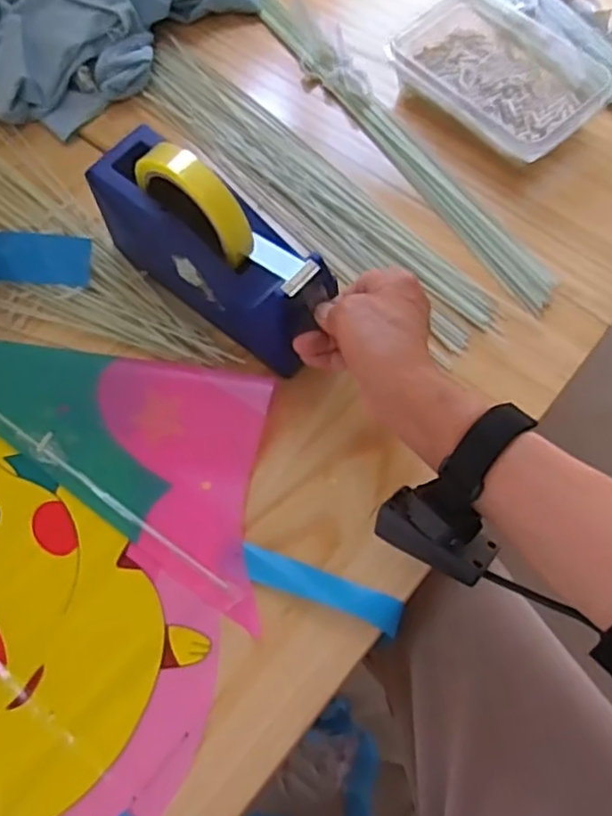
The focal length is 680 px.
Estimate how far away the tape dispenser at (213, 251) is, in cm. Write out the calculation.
Edges: (99, 158), (312, 331)
True size ≈ 20.6 cm
Size in the image = √((312 - 99)² + (331 - 158)²) = 274 px
Distance from the camera = focal length × true size / size in the image = 680 × 20.6 / 274 = 51.1 cm
